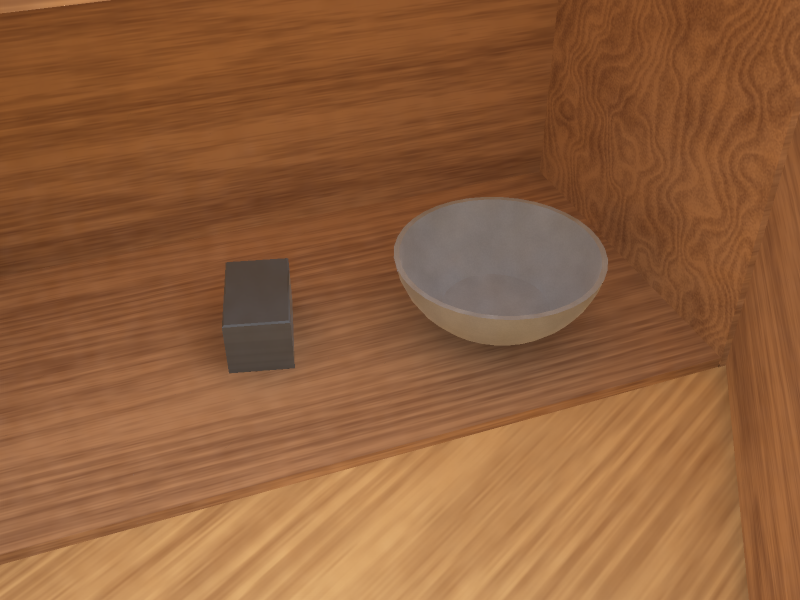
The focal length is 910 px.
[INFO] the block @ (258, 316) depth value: 45.2 centimeters
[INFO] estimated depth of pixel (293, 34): 50.9 centimeters
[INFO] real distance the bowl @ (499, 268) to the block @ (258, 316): 15.1 centimeters
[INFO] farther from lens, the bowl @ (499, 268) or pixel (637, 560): The bowl @ (499, 268)
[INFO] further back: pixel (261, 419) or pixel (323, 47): Pixel (323, 47)
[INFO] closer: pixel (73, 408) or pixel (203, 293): Pixel (73, 408)
